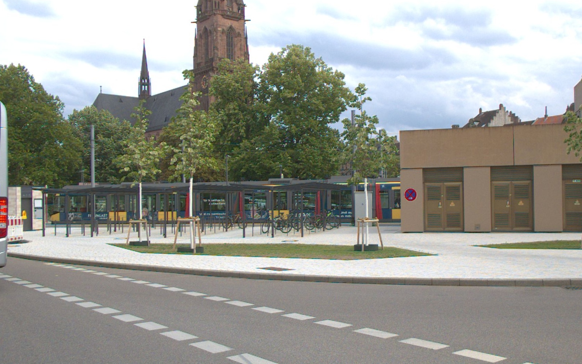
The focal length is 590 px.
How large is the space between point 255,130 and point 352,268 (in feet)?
222

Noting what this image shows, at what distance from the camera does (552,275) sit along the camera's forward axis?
1121cm

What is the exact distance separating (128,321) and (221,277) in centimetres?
492

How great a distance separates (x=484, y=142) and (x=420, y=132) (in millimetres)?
2880

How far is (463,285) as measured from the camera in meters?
10.7

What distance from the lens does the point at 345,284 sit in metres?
11.1

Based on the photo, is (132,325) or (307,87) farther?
(307,87)

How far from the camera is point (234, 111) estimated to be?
7735cm

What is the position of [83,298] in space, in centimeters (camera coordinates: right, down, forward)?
(-327, 175, 945)

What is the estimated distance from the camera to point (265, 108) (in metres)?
74.1

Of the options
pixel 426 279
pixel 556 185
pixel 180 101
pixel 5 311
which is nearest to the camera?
pixel 5 311

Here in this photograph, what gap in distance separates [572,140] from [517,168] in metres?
6.77

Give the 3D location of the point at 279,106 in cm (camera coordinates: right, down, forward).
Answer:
(-141, -888, 7385)

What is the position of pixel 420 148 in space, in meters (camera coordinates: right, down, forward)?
(6.01, -1.47, 27.35)

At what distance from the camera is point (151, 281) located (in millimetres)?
11631

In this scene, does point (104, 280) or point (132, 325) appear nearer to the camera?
point (132, 325)

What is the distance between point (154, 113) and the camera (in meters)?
26.7

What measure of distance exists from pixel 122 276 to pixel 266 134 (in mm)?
60228

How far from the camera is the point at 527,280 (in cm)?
1086

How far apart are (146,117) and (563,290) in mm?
20125

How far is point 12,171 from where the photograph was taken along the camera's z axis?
33.2ft

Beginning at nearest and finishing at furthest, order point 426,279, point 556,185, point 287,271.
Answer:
point 426,279 → point 287,271 → point 556,185

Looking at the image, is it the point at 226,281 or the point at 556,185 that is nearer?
the point at 226,281
